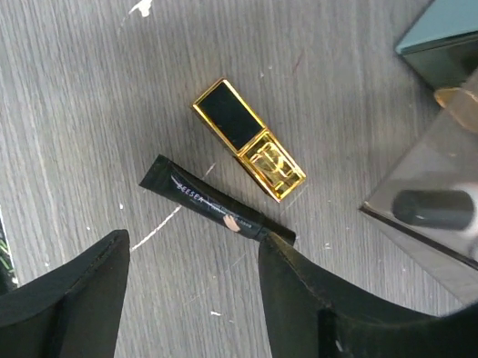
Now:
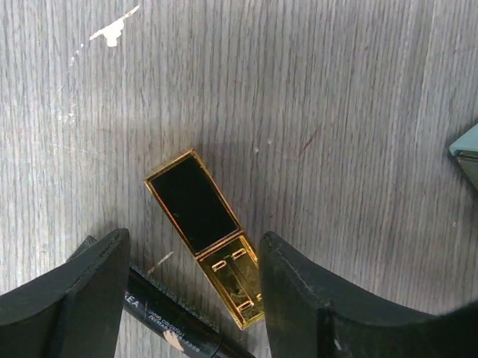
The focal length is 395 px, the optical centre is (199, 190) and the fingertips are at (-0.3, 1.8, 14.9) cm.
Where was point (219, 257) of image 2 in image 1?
[254, 151]
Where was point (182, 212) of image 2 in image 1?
[222, 123]
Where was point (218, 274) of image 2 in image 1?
[255, 164]
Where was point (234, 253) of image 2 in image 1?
[264, 146]
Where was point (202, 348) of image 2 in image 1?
[252, 225]
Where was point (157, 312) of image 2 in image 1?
[216, 202]
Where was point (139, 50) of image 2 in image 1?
[166, 15]
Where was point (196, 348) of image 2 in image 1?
[248, 225]
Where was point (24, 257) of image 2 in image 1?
[106, 188]
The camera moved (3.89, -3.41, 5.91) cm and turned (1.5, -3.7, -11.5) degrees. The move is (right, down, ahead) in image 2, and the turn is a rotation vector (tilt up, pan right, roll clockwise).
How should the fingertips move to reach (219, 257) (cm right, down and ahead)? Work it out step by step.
Match in image 1: (254, 151)
Lens distortion: small
With the camera's turn undone = (254, 151) rotated by (-1.5, 3.7, 11.5) degrees = (286, 175)
Disparity in y = 175 − 257 = -82 px
Pixels from centre = 175 − 190 = -15 px
Depth = (focal length × move down − pixels from centre × move ahead) ÷ disparity = (395 × (-3.41) − (-15) × 5.91) ÷ (-82) = (-1346.95 − (-88.65)) ÷ (-82) = -1258.3 ÷ (-82) = 15.3 cm
Right of the camera = (x − centre x) × depth ÷ focal length = (219 − 199) × 15.3 ÷ 395 = 0.8 cm
Down from the camera = (y − centre y) × depth ÷ focal length = (257 − 190) × 15.3 ÷ 395 = 2.6 cm
From the fingertips = (right, down, depth) − fingertips = (0.8, 2.6, 15.3) − (-0.3, 1.8, 14.9) = (1.1, 0.8, 0.4) cm
Would the fingertips close on that exact spot? yes
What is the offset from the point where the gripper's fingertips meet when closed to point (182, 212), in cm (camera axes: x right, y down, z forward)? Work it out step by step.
Match in image 1: (222, 123)
Lens distortion: small
With the camera's turn undone = (222, 123) rotated by (-1.5, 3.7, 11.5) degrees = (259, 142)
Disparity in x = 259 − 182 = 77 px
Pixels from centre = 259 − 199 = 60 px
Depth = (focal length × move right − pixels from centre × move ahead) ÷ disparity = (395 × 3.89 − 60 × 5.91) ÷ 77 = (1536.55 − 354.6) ÷ 77 = 1181.95 ÷ 77 = 15.4 cm
Right of the camera = (x − centre x) × depth ÷ focal length = (182 − 199) × 15.4 ÷ 395 = -0.7 cm
Down from the camera = (y − centre y) × depth ÷ focal length = (212 − 190) × 15.4 ÷ 395 = 0.9 cm
From the fingertips = (right, down, depth) − fingertips = (-0.7, 0.9, 15.4) − (-0.3, 1.8, 14.9) = (-0.4, -0.9, 0.5) cm
Would the fingertips close on that exact spot? maybe
